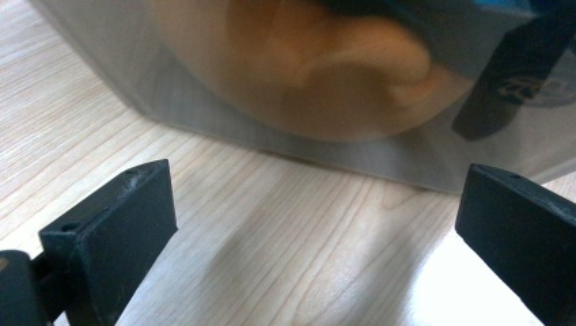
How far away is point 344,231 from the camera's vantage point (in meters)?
0.120

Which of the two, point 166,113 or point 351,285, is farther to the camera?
point 166,113

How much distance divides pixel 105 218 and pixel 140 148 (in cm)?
8.5

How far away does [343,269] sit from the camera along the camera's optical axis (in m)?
0.113

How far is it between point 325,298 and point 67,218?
86mm

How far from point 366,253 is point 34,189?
5.69 inches

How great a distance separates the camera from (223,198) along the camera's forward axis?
0.416 ft

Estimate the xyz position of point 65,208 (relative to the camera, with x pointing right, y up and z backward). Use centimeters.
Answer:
(-9.4, -1.9, -12.4)

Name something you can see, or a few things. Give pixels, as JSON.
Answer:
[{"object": "box", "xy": [326, 102]}]

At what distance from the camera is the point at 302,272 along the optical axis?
113mm

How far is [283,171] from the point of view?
0.133 m

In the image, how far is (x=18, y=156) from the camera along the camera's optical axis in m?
0.136

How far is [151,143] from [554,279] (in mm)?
149

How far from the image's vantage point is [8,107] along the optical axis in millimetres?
150

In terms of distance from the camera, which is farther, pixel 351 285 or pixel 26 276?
pixel 351 285

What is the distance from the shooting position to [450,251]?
0.117 metres

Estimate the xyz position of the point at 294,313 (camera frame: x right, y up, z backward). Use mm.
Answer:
(2, -54, -106)

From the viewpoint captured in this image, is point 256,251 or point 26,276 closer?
point 26,276
